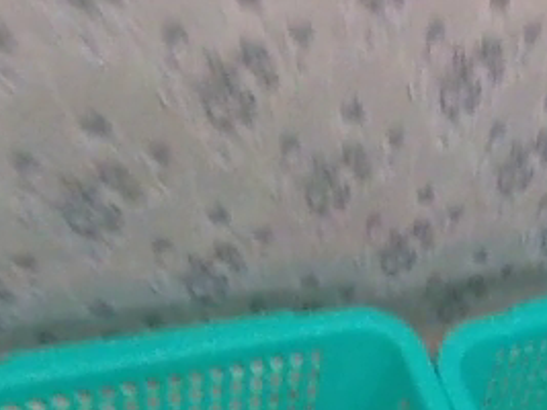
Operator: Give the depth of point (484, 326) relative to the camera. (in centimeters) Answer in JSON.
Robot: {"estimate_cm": 43.6}
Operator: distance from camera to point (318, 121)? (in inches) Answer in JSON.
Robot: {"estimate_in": 15.2}
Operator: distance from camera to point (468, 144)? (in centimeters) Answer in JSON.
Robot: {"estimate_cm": 42.3}
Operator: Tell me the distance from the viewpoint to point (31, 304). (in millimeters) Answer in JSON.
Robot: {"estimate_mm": 432}
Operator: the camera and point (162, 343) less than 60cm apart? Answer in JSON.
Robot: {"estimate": true}
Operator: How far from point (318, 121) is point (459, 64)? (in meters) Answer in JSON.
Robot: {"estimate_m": 0.073}
